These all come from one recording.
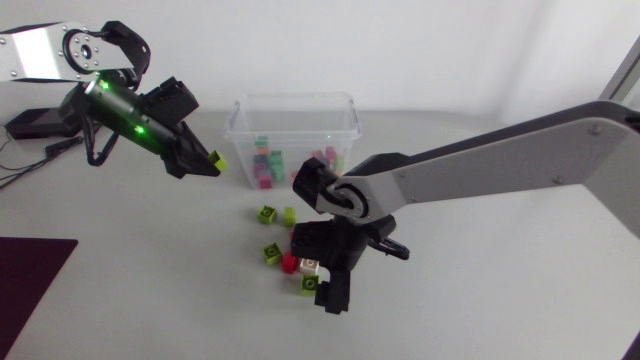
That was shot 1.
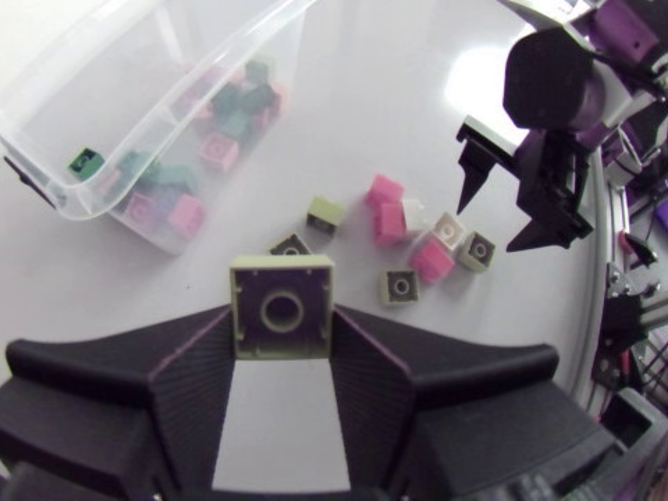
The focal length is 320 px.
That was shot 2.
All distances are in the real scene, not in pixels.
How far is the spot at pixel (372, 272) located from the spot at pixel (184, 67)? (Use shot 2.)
Approx. 33.9 cm

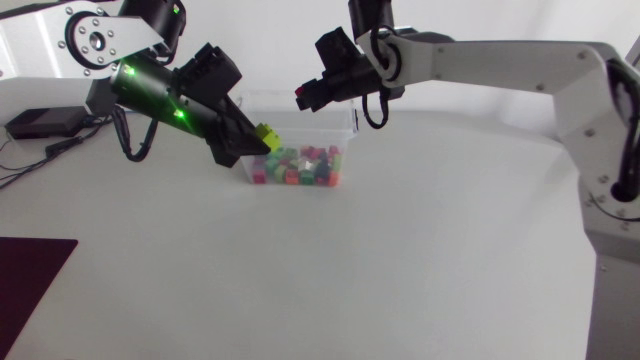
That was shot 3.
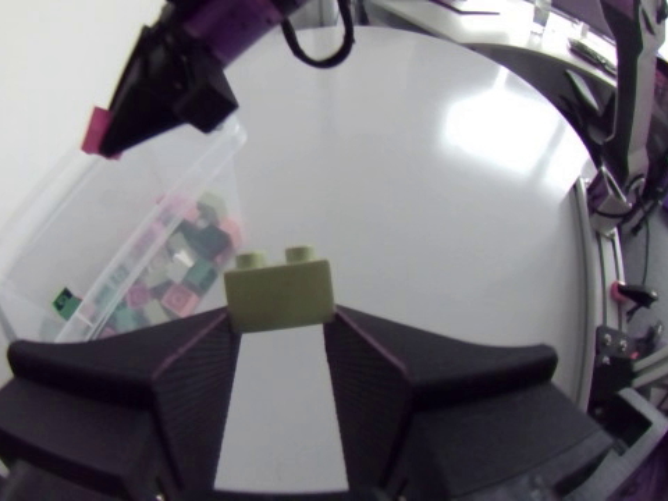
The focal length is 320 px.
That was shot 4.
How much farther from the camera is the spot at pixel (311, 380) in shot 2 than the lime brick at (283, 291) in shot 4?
16.9 cm

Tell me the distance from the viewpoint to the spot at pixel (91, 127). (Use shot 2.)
Approx. 23.5 cm

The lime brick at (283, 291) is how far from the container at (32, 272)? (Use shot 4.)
Approx. 32.2 cm

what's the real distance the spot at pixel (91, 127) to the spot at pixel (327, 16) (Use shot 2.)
Approx. 43.9 cm

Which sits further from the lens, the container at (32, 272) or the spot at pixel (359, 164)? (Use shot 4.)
The spot at pixel (359, 164)

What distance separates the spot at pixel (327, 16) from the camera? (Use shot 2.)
Approx. 45.0 cm

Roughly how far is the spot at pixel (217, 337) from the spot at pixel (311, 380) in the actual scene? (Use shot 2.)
Approx. 20.7 cm

